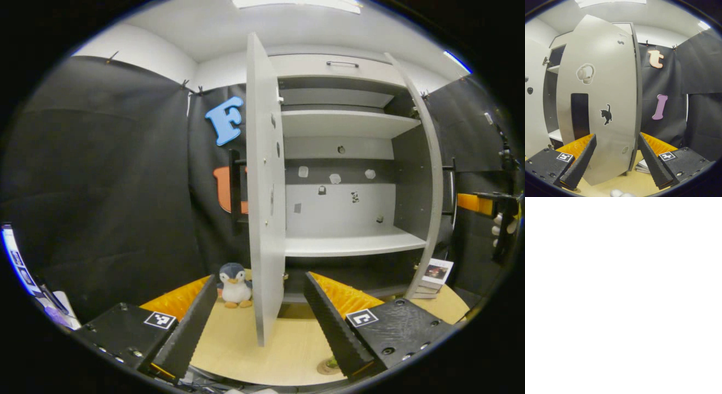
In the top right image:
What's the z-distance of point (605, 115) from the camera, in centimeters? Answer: roughly 24.2 cm
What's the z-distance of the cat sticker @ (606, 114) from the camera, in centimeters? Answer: roughly 24.4 cm
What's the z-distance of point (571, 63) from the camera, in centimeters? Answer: roughly 18.0 cm
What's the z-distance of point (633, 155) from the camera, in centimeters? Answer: roughly 30.9 cm
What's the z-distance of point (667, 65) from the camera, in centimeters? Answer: roughly 85.1 cm
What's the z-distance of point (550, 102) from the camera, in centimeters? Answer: roughly 39.2 cm
